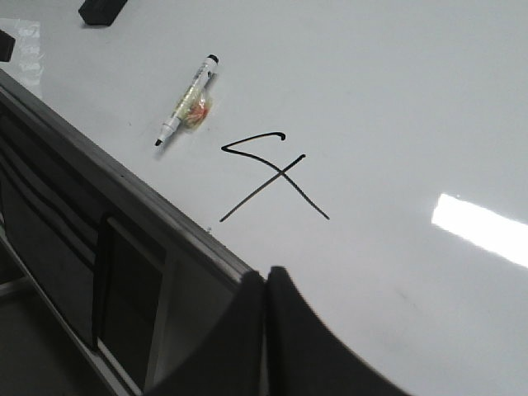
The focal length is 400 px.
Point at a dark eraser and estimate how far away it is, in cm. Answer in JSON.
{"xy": [91, 14], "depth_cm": 62.1}
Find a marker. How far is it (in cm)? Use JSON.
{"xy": [204, 73], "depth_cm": 47.6}
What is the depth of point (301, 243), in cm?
36.0
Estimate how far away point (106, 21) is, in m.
0.617
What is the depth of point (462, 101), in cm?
37.8
